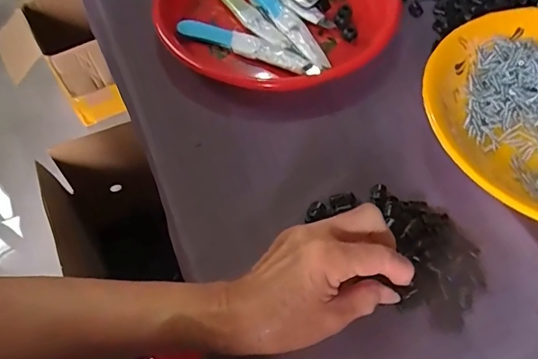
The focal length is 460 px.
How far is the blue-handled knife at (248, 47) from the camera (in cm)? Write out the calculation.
Edge pixels: (176, 23), (320, 71)
Physical size parallel to the image plane ≈ 15.4 cm
Size in pixels = √((320 - 176)² + (71 - 23)²) = 152 px
Depth = focal length × physical size / size in pixels = 460 × 15.4 / 152 = 46.6 cm
